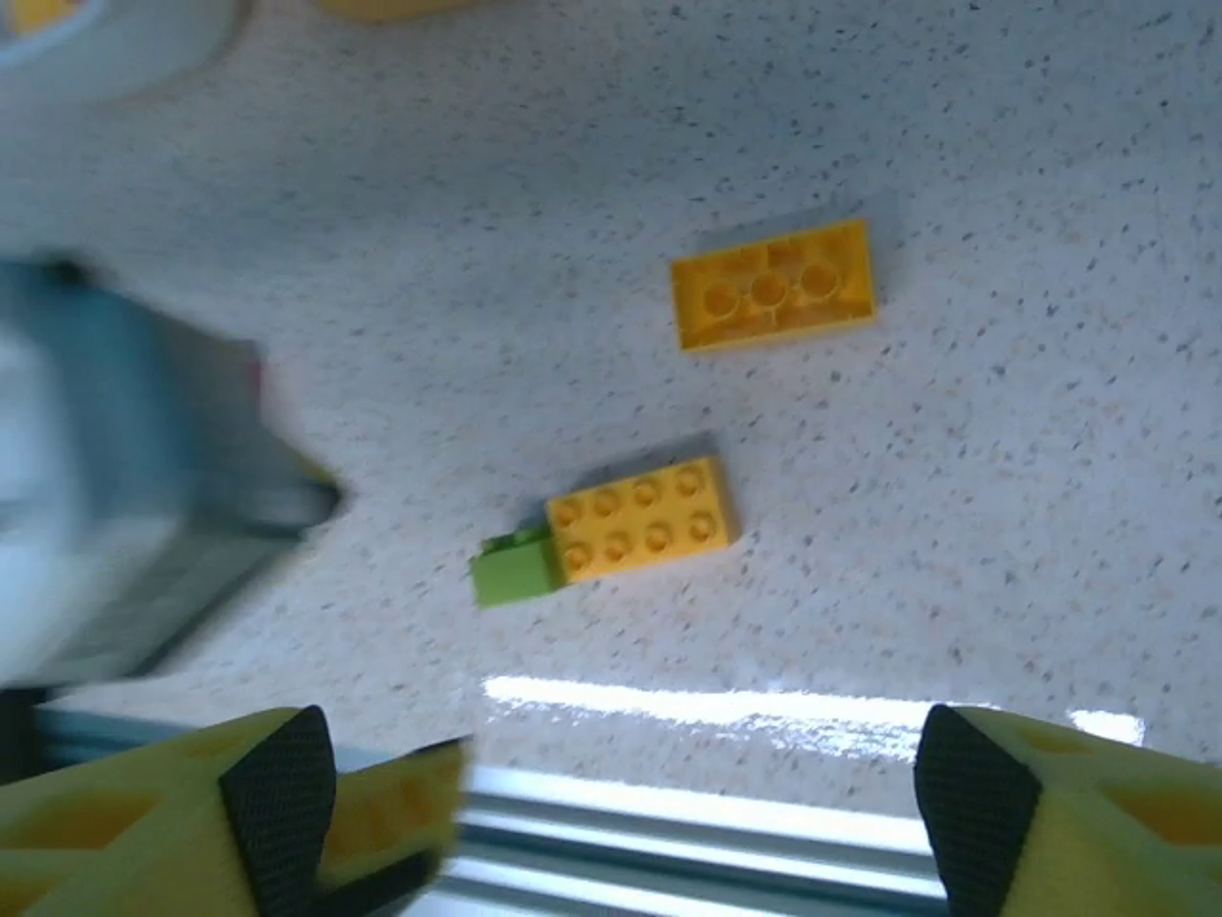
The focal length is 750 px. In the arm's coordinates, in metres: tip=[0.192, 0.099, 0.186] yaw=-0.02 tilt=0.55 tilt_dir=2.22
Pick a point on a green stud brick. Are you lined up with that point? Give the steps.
Green stud brick: at (516, 568)
Spot straight below the gripper: (805, 545)
Offset right in the image ≈ -0.099 m
Offset up in the image ≈ -0.008 m
Image right, in the arm's axes = (cos(yaw), sin(yaw)) = (cos(-0.02), sin(-0.02)) = (1.000, -0.020)
Image up, in the arm's axes = (-sin(yaw), cos(yaw)) = (0.020, 1.000)
Move = offset right × image right + offset up × image up = -0.099 × (1.000, -0.020) + (-0.008) × (0.020, 1.000) = (-0.099, -0.006) m
Goal = tip + move = (0.192, 0.099) + (-0.099, -0.006) = (0.093, 0.093) m
Distance to move = √((-0.099)² + (-0.006)²) = 0.099 m
Lined up (within 0.02 m)? 0.099 ≥ 0.02, so no
